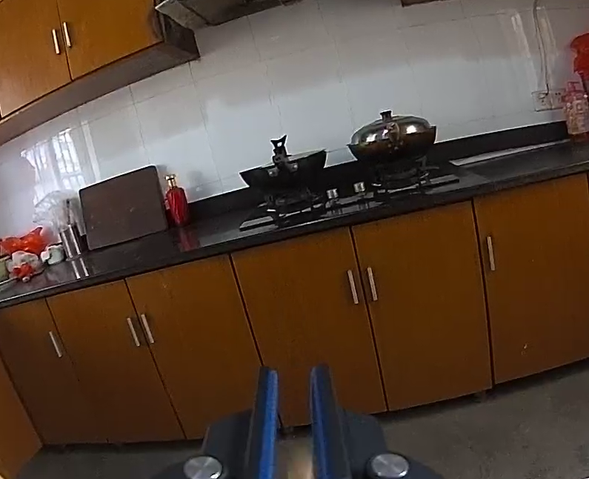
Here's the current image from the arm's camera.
Question: Is the spot at pixel 78,131 more in the foreground than the spot at pixel 298,425? (yes/no)
Answer: No

Question: how far away is the spot at pixel 28,86 from the camera in this shot
Reply in plain English.
Answer: The camera is 1.56 metres from the spot at pixel 28,86.

Question: Estimate how far from the lens the spot at pixel 269,155 is. Reply in plain English.
Answer: Maybe 1.89 metres.

Question: Find the depth of the spot at pixel 244,121. Reply in plain English.
Answer: It's about 1.88 metres away.

